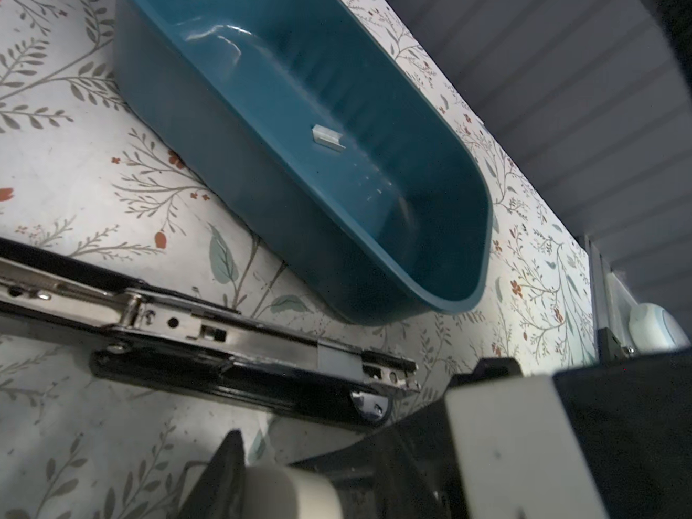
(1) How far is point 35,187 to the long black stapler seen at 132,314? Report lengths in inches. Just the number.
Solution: 2.9
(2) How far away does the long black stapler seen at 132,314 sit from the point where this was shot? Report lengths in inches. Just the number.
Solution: 4.8
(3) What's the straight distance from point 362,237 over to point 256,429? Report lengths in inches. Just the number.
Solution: 3.7
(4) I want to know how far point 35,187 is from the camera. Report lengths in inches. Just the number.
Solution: 5.4
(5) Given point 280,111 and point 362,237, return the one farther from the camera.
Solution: point 280,111
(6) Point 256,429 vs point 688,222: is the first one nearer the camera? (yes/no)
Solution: Yes.
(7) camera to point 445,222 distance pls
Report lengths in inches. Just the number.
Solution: 10.9
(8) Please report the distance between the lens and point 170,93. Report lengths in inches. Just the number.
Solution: 6.0
